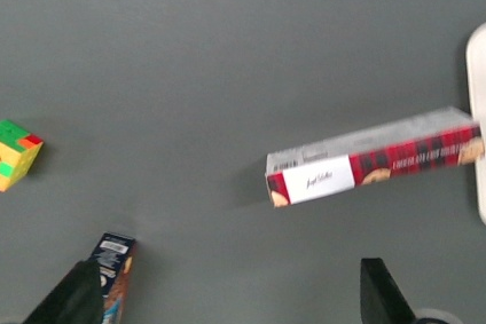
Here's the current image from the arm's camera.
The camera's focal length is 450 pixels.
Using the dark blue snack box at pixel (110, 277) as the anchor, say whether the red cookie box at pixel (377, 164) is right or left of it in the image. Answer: right
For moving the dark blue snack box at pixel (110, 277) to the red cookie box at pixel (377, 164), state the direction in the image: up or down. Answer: up
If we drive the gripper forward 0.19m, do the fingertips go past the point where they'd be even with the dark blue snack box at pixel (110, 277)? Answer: no
